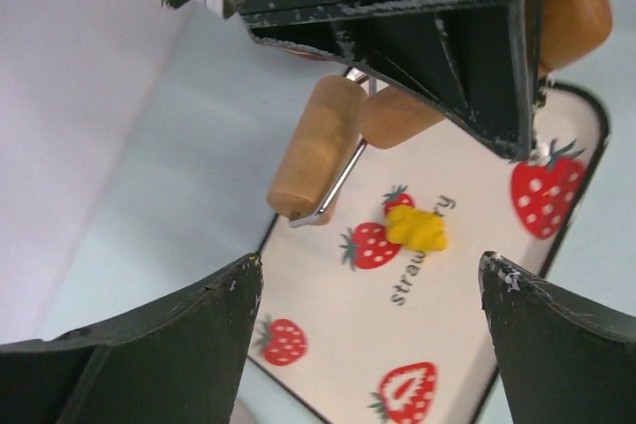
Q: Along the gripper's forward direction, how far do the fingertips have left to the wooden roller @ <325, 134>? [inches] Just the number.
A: 4
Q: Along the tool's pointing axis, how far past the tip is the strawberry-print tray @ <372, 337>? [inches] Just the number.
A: 2
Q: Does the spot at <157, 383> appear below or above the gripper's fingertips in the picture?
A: Below.
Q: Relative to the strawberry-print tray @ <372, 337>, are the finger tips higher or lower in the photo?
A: Higher.
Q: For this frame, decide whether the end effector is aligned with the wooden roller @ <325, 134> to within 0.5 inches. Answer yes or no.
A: No.
